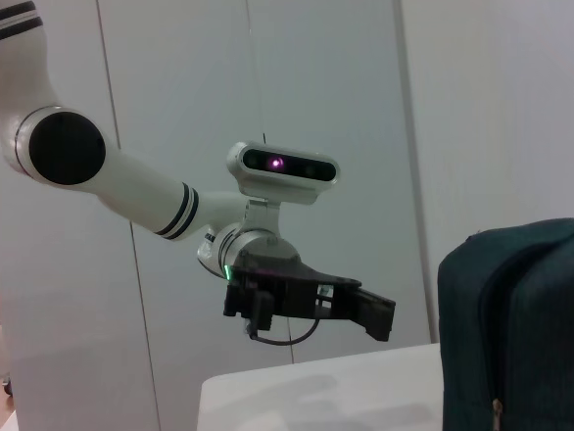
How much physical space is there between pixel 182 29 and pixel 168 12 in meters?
0.05

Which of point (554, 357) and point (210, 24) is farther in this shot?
point (210, 24)

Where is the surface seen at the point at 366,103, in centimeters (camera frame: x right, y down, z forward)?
(20.1, -28.3, 149.1)

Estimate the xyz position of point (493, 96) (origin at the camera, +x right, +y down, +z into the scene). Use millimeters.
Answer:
(356, -206, 1029)

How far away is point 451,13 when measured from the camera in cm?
115.3

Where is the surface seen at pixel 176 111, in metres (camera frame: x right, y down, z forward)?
(-0.279, -0.265, 1.506)

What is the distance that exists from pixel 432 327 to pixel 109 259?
2.845ft

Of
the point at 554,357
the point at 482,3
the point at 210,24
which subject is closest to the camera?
the point at 554,357

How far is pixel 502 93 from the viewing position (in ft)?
3.26

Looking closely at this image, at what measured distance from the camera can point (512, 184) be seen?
1009 mm

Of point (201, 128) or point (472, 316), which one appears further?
point (201, 128)

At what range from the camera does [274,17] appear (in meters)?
1.47

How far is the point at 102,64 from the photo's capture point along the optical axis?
1.49 metres

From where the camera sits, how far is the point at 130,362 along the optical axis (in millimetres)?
1591

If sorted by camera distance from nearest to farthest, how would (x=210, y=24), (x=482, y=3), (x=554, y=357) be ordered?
(x=554, y=357), (x=482, y=3), (x=210, y=24)

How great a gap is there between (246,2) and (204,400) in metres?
1.07

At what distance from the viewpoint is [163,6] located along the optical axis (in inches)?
57.83

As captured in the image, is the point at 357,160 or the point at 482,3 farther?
the point at 357,160

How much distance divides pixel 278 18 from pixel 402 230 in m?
0.62

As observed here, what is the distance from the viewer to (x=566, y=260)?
13.64 inches

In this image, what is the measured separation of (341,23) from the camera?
146.0 cm

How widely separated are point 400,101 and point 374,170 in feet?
0.61

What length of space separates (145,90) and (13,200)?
433mm
